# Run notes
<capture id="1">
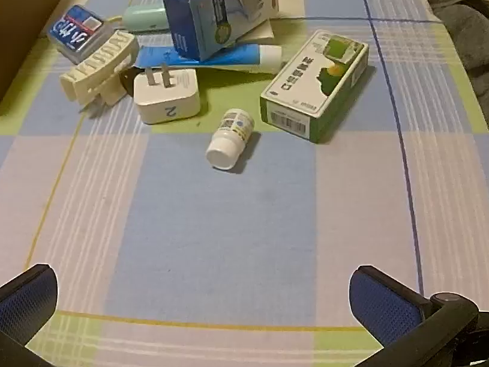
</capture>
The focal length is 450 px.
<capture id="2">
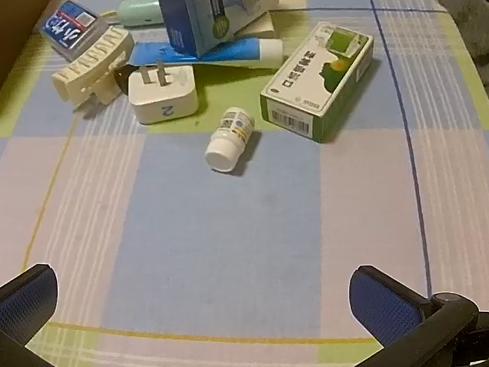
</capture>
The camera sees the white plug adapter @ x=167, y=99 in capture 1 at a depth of 40 cm.
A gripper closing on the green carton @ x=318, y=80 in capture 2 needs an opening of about 6 cm.
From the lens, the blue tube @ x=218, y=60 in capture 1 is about 42 cm away.
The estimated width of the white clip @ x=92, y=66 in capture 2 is 5 cm.
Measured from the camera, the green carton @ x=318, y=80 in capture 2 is 36 cm away.
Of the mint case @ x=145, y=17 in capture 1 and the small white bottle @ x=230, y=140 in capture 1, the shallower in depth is the small white bottle.
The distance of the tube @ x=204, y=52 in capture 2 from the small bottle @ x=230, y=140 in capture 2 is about 10 cm.
